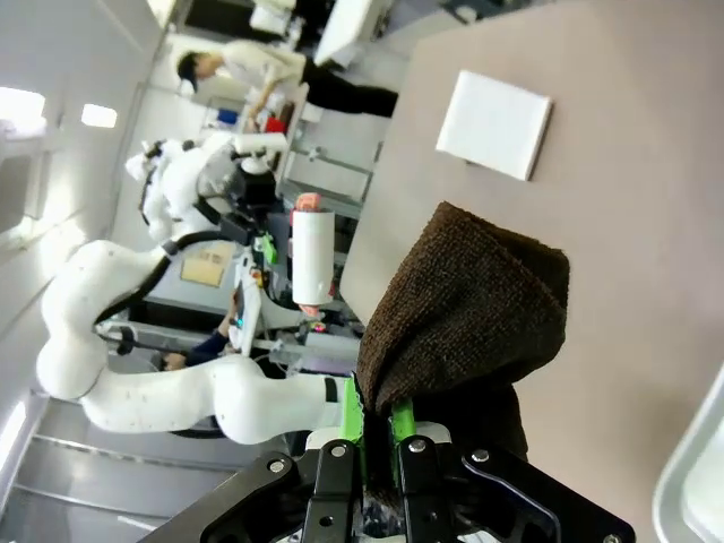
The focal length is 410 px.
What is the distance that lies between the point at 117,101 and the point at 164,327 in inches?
133.44

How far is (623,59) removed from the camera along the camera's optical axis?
33.1cm

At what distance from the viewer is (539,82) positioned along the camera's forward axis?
1.491ft

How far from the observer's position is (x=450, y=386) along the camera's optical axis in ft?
0.404

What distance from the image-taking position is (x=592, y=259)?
1.169 ft

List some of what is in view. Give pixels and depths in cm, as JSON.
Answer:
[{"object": "table", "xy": [634, 226], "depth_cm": 31.5}, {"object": "cloth", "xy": [470, 317], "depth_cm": 12.0}]

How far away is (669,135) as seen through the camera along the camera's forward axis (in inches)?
11.15

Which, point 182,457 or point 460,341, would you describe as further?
point 182,457

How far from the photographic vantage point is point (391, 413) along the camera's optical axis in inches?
4.78

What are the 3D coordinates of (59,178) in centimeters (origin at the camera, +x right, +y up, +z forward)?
(-254.4, 85.2, 275.2)

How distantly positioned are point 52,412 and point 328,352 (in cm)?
274.8

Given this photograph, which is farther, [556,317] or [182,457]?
[182,457]

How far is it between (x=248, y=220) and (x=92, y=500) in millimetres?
3189

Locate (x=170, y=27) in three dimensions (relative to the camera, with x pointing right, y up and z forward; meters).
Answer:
(-2.684, 3.526, 4.604)

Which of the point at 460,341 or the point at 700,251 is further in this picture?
the point at 700,251

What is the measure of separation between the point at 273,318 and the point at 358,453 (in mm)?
2333

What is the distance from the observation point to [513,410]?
0.140m

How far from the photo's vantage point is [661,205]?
29.0 centimetres
